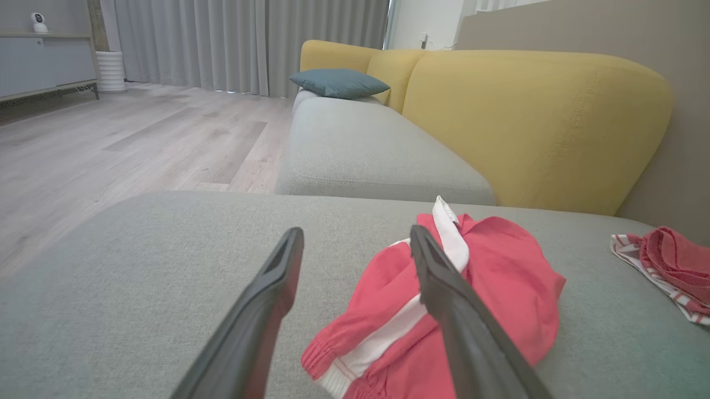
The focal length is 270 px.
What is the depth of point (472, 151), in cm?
87.8
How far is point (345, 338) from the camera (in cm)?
15.5
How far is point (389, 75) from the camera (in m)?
1.825
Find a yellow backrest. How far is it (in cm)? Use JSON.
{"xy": [553, 118], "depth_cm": 60.3}
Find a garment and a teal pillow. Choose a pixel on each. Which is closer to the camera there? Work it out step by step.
Garment: at (375, 355), depth ≈ 16.0 cm
Teal pillow: at (341, 83), depth ≈ 157.9 cm
Compare the depths: 16.0 < 157.9
Closer to the camera: garment
